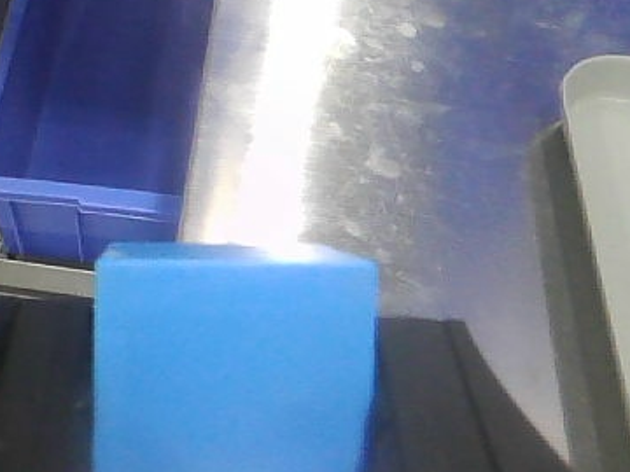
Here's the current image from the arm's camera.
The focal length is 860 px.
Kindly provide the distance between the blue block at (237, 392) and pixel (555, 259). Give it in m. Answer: Close to 0.251 meters.
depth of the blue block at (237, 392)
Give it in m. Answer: The blue block at (237, 392) sits about 0.101 meters away.
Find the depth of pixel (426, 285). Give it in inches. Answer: Roughly 12.4 inches.
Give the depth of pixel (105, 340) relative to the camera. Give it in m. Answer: The camera is 0.097 meters from pixel (105, 340).
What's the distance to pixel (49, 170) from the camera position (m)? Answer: Depth: 0.996 meters.
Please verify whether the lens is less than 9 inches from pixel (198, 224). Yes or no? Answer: No
